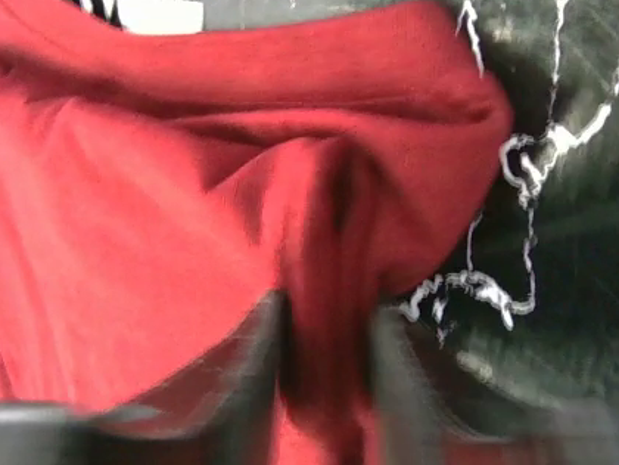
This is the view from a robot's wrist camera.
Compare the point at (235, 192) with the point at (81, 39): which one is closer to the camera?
The point at (235, 192)

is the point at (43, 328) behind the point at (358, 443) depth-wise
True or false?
True

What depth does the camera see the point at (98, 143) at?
17.6 centimetres

